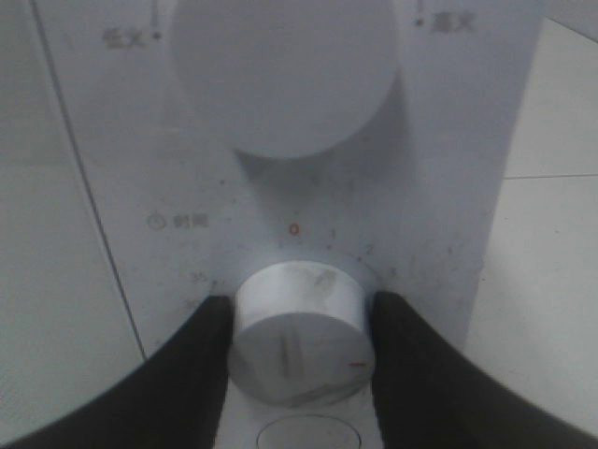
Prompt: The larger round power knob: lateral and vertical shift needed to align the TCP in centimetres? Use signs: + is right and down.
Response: [-0.3, -6.6]

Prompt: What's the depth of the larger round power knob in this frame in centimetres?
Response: 7.6

